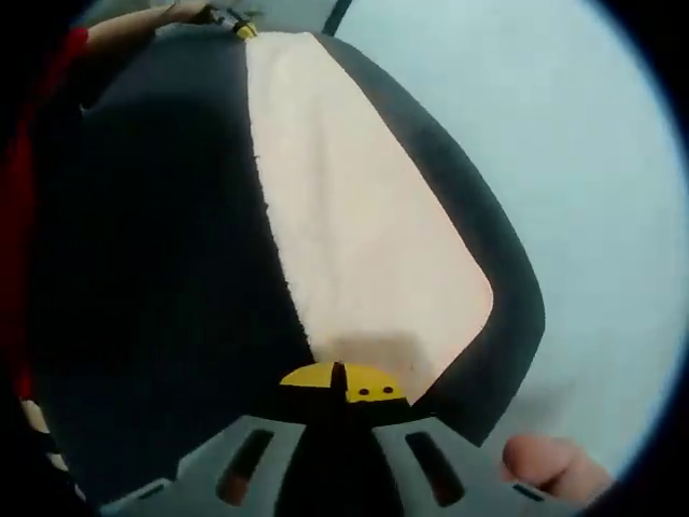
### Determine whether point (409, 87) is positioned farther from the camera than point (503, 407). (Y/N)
Y

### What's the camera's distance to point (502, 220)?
33.8 centimeters

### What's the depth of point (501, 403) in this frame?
16.5 centimeters

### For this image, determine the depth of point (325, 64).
30.3 centimeters

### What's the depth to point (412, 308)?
14.9 centimeters

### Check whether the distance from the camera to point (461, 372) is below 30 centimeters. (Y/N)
Y

